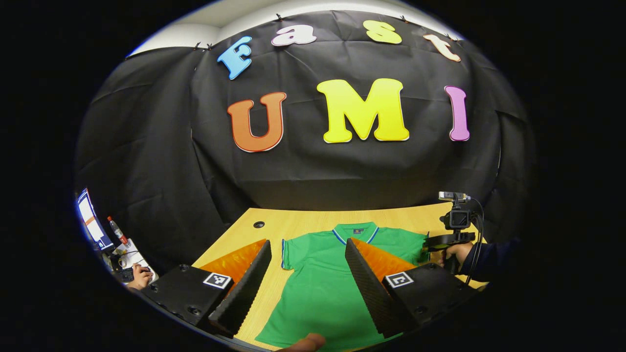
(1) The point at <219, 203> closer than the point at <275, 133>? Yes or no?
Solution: no
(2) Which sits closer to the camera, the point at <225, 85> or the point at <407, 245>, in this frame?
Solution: point at <407, 245>
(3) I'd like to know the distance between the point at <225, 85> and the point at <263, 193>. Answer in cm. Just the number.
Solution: 70.8
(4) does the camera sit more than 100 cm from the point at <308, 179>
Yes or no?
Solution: no
